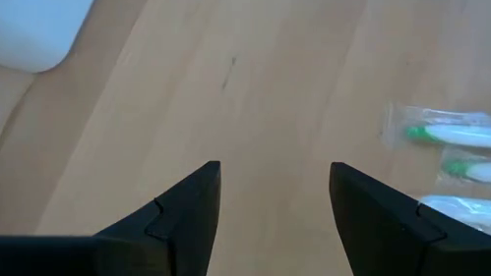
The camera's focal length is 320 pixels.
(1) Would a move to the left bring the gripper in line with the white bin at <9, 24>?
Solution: yes
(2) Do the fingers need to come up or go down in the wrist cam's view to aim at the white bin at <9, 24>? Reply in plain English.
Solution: Up, in the camera frame.
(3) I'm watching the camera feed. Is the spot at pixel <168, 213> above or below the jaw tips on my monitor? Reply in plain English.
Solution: In the picture, the spot at pixel <168, 213> is below the jaw tips.
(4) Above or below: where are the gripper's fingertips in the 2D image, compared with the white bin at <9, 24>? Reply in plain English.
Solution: The gripper's fingertips appear below the white bin at <9, 24> in the 2D image.
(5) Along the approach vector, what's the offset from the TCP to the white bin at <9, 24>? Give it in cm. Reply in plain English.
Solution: Still 7.1 centimetres.
